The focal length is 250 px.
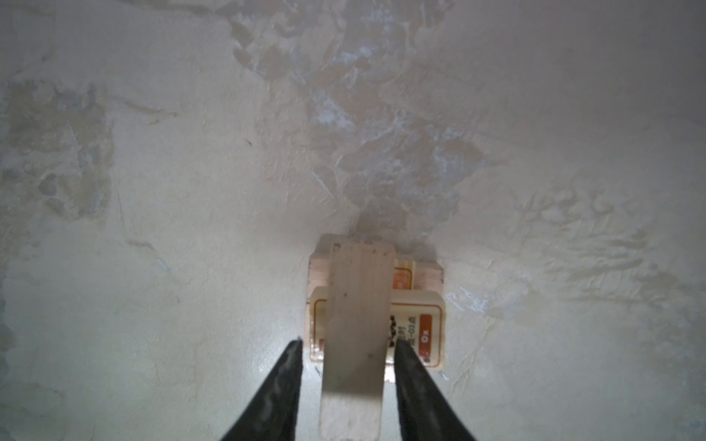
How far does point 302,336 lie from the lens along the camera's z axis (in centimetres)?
15.8

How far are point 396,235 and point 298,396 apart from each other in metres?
0.092

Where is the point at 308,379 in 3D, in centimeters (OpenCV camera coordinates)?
(-2.6, 9.8, 15.9)

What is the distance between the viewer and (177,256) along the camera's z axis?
159 mm

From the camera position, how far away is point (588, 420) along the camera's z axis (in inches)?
5.93

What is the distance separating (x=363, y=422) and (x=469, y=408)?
0.321ft

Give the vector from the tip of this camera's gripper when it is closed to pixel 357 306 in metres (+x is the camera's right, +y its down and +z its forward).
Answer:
(0.004, -0.019, -0.001)

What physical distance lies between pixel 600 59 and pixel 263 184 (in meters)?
0.201

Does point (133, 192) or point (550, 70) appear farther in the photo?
point (133, 192)

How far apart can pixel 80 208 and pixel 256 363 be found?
148 millimetres

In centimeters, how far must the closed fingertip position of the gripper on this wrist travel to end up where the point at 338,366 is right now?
0.5

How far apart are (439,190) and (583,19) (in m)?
0.114

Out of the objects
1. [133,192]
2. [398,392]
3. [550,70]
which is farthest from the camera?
[133,192]

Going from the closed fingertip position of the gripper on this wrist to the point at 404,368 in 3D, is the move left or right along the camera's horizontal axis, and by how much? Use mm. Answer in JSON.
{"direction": "right", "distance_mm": 19}

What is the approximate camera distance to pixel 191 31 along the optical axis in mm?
149

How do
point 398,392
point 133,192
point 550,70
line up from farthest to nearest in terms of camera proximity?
point 133,192 > point 550,70 > point 398,392

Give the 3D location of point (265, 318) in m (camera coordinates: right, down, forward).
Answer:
(-0.053, 0.061, 0.158)

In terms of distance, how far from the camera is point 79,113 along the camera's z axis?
157mm

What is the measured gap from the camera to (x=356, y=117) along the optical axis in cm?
14.6

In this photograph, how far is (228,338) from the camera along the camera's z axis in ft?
0.528

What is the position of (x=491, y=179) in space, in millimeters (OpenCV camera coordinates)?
(82, -20, 144)

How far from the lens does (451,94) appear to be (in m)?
0.142

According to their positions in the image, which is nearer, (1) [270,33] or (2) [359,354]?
(2) [359,354]

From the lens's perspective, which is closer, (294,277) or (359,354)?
(359,354)

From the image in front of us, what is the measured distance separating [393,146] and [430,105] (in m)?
0.030

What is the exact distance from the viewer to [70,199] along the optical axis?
16.1cm

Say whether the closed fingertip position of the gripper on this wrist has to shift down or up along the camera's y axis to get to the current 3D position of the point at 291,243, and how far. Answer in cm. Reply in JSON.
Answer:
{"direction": "up", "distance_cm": 3.5}
